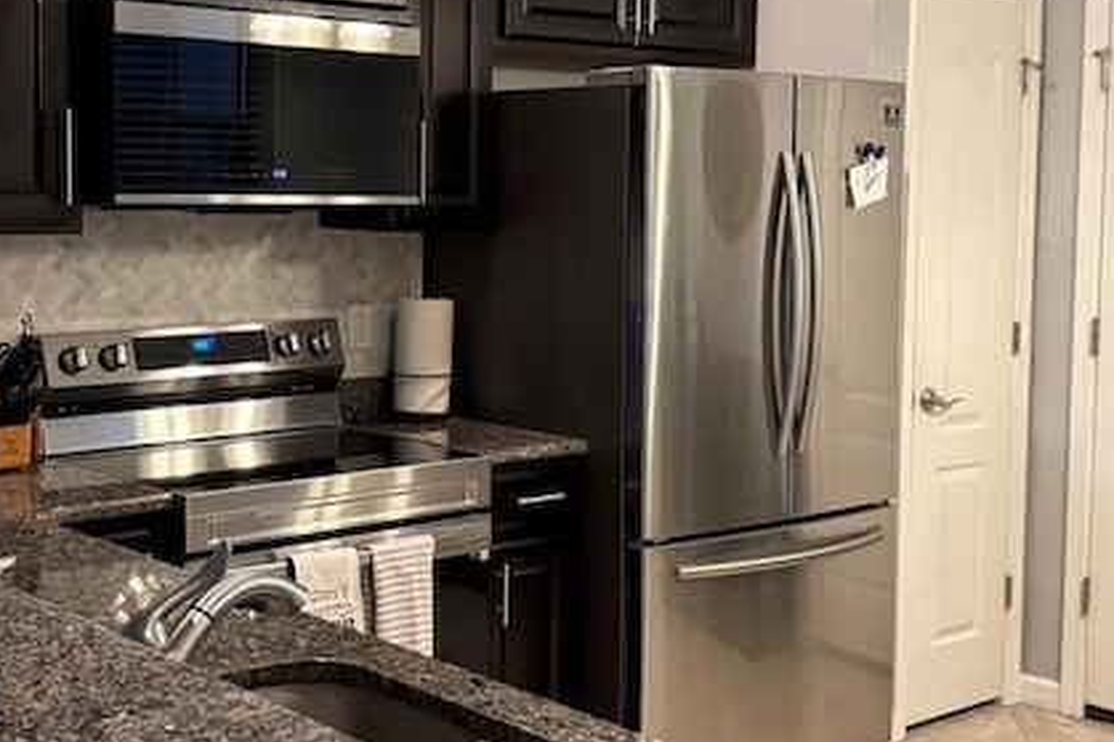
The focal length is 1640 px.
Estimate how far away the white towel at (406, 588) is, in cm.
333.6
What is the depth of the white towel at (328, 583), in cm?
321.9
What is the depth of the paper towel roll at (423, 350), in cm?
395.3
